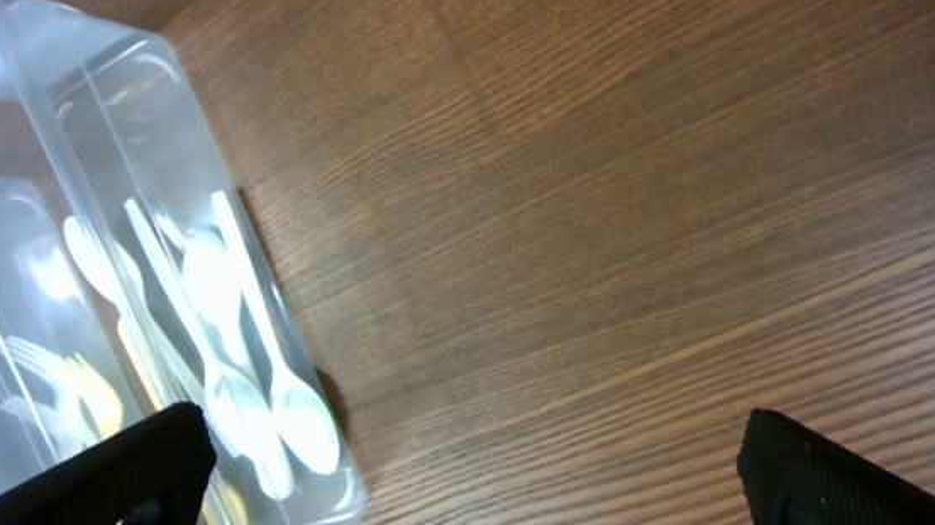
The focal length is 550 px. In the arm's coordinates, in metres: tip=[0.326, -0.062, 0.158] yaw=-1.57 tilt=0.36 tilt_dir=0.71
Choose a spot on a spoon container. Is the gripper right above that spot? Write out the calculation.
Spoon container: pixel (193, 148)
Spot straight below the gripper: (562, 250)
Gap right in the image ≈ -0.203 m
Gap up in the image ≈ 0.046 m
Image right, in the arm's axes = (cos(yaw), sin(yaw)) = (cos(-1.57), sin(-1.57)) = (0.001, -1.000)
Image up, in the arm's axes = (-sin(yaw), cos(yaw)) = (1.000, 0.001)
Move = gap right × image right + gap up × image up = -0.203 × (0.001, -1.000) + 0.046 × (1.000, 0.001) = (0.046, 0.203) m
New position = tip + move = (0.326, -0.062) + (0.046, 0.203) = (0.372, 0.141) m
Length of the move = √(0.046² + 0.203²) = 0.208 m
Lined up (within 0.02 m)? 0.208 ≥ 0.02, so no
